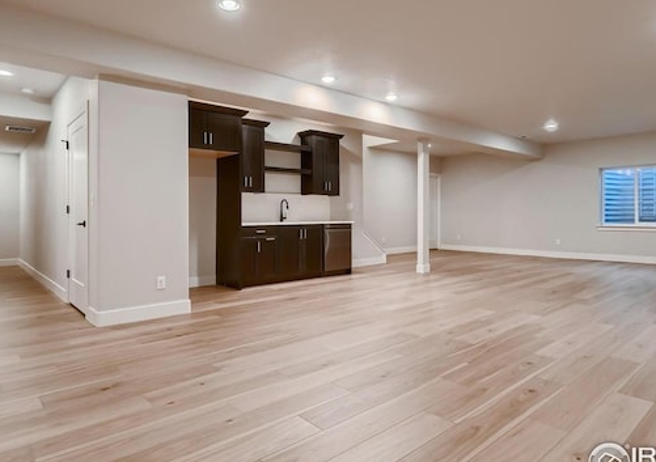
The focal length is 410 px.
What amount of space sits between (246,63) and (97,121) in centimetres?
155

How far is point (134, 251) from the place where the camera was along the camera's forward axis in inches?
155

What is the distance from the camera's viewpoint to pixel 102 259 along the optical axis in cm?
375

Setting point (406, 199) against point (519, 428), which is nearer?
point (519, 428)

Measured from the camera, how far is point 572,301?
4686 mm

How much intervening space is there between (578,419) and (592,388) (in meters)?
0.48

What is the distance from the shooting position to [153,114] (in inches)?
159

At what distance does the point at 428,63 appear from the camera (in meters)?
4.41

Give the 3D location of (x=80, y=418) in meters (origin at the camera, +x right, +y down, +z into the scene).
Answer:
(-1.22, 0.92, 2.05)

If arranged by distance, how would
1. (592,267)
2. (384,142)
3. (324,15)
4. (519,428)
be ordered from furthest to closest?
(384,142) > (592,267) > (324,15) > (519,428)

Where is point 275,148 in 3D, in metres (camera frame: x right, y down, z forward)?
(-0.82, -1.29, 6.46)

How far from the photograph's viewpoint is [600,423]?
196 centimetres

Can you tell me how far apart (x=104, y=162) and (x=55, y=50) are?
948 mm

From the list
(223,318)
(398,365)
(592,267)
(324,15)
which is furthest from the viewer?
(592,267)

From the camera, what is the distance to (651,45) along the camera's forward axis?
391 cm

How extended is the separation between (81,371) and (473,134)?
23.1ft

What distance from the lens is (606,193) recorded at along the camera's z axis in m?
8.84

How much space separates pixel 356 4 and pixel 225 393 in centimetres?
286

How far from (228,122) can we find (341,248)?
2.72m

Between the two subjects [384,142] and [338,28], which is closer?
[338,28]

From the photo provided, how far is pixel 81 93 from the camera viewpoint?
429 cm

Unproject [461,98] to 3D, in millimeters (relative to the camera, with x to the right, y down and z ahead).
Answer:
(1864, -1848, 5775)

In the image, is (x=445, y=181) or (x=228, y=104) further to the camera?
(x=445, y=181)
